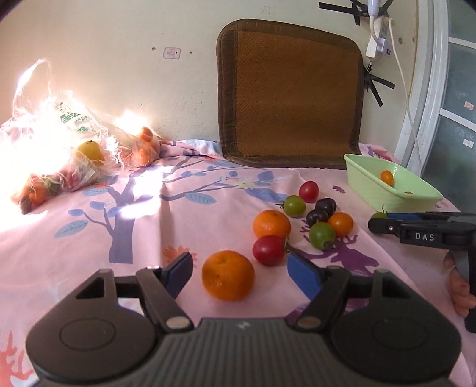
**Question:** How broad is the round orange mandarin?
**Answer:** 40 millimeters.

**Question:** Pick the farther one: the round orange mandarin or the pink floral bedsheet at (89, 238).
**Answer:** The pink floral bedsheet.

